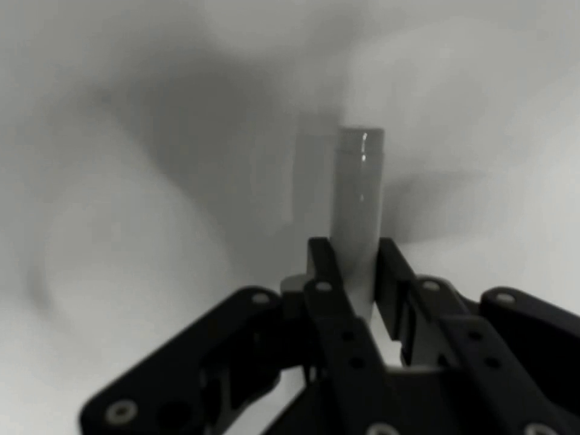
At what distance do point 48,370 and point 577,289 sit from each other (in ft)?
0.837

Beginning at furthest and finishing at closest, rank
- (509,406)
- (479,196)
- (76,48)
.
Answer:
1. (479,196)
2. (76,48)
3. (509,406)

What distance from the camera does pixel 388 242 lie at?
16.3cm

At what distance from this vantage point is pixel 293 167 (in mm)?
186

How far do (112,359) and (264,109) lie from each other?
14.4cm

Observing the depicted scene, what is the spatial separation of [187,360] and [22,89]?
0.467ft

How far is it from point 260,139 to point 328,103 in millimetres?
31

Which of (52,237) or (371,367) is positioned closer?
(371,367)

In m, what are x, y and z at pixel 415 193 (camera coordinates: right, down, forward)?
(0.053, -0.010, 0.191)

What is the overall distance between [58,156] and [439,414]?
17.1 centimetres

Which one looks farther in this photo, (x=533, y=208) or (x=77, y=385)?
(x=77, y=385)

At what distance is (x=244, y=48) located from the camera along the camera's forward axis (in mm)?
171

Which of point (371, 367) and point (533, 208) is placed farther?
point (533, 208)

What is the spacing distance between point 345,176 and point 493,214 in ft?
0.262

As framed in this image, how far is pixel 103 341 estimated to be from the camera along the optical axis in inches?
8.38

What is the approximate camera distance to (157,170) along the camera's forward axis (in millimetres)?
186

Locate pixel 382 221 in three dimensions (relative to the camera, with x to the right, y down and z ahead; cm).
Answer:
(4.0, 0.2, 19.5)

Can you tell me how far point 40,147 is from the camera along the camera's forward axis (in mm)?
181

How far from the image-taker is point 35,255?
197 mm

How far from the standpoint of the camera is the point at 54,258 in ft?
0.648

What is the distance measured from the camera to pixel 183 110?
178 millimetres

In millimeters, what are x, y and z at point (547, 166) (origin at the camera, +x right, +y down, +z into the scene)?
(106, -21, 189)

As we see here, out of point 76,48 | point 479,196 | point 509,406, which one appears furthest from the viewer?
point 479,196
